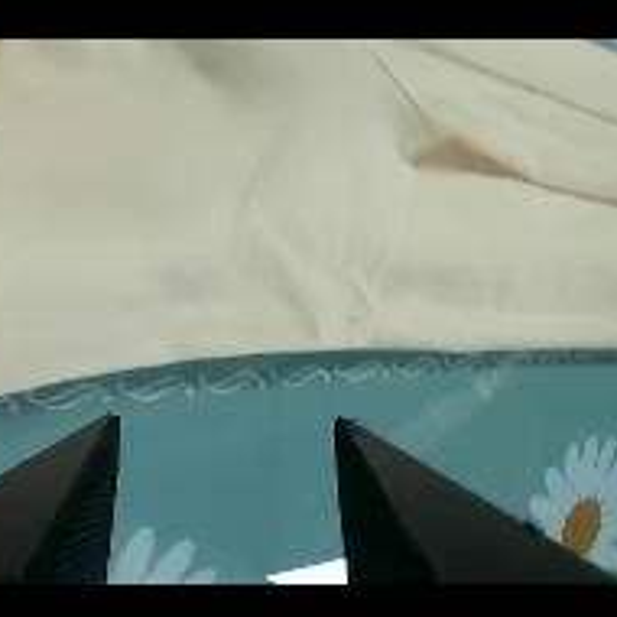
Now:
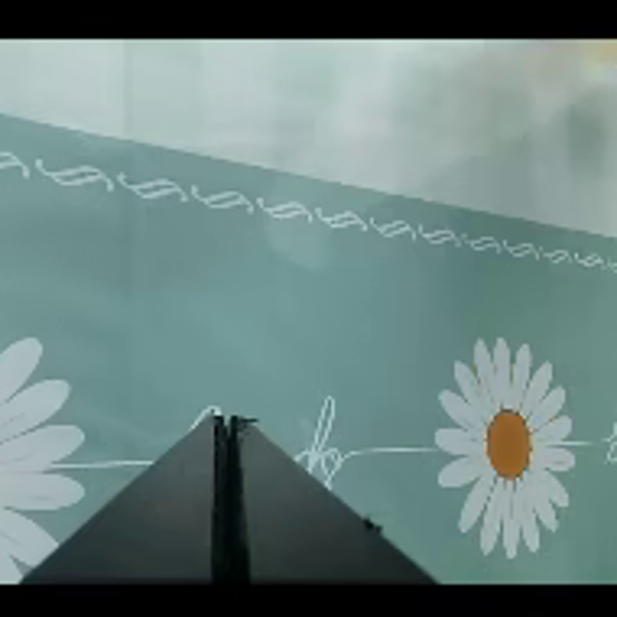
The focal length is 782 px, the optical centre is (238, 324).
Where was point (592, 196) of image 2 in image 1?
out of view
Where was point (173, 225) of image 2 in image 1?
[317, 407]
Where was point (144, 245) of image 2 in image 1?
[291, 431]
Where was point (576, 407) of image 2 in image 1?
out of view
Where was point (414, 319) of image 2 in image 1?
[517, 438]
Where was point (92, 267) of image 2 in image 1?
[247, 464]
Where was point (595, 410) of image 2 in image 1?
out of view
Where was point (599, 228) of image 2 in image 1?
out of view
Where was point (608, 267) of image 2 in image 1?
out of view
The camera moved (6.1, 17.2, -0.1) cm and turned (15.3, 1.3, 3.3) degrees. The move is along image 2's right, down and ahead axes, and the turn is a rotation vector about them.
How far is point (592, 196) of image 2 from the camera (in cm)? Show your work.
Match in image 1: out of view, so can't triangulate
Estimated depth: about 51.4 cm
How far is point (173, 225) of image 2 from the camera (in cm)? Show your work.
Match in image 1: (317, 407)
Lens distortion: small
Corrected for the turn = (317, 407) rotated by (-15.3, -1.3, -3.3) degrees = (315, 625)
Parallax in y = 625 - 225 = 400 px
Pixels from centre = 625 - 324 = 301 px
Depth = (focal length * move down - pixels from centre * move ahead) / parallax = (782 * 17.2 - 301 * (-0.1)) / 400 = (13450.4 - (-30.1)) / 400 = 13480.5 / 400 = 33.7 cm
